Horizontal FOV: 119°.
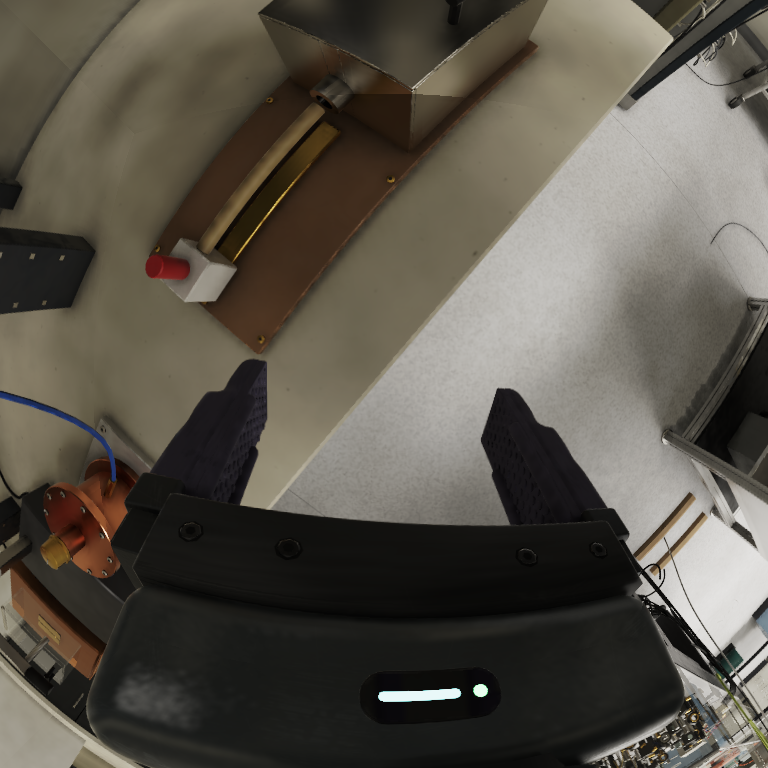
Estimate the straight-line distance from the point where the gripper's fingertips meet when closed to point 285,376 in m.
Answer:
0.22

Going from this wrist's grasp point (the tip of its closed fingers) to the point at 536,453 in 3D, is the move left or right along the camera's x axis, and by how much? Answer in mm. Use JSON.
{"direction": "right", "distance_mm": 50}

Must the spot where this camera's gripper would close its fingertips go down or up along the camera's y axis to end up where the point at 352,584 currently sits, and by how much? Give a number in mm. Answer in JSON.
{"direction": "down", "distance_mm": 23}

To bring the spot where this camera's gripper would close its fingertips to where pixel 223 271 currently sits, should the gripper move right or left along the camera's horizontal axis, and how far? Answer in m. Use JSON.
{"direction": "left", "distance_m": 0.138}

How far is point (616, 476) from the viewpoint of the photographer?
51.66 inches

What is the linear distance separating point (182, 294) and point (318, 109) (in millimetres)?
187

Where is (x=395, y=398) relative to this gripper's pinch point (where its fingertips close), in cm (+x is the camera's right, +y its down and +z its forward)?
(4.1, 4.2, 112.6)

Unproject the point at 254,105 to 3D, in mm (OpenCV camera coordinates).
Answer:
(-135, -290, 292)

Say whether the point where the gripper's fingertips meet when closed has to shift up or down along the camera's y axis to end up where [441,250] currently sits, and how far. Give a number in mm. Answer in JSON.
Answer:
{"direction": "up", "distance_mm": 130}

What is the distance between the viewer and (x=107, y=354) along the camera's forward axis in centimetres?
35.5

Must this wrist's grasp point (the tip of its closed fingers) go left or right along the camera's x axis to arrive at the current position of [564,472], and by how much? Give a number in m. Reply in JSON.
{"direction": "right", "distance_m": 0.056}

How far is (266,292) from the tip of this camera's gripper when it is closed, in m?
0.22

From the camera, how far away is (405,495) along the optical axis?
135.7cm

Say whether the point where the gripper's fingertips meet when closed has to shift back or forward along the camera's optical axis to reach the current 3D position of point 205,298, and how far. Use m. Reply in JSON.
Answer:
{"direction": "forward", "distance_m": 0.143}

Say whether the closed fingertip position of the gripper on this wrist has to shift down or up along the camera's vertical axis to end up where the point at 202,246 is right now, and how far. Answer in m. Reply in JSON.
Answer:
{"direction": "up", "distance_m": 0.120}

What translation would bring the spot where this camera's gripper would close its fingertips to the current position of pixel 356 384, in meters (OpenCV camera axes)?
(-0.025, -0.008, 0.196)

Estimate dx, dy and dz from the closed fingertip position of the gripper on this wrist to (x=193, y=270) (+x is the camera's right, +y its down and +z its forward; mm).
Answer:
(-152, -100, 108)

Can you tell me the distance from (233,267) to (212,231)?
0.160 ft

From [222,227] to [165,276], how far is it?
0.207ft

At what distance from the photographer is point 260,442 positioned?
1.204 ft
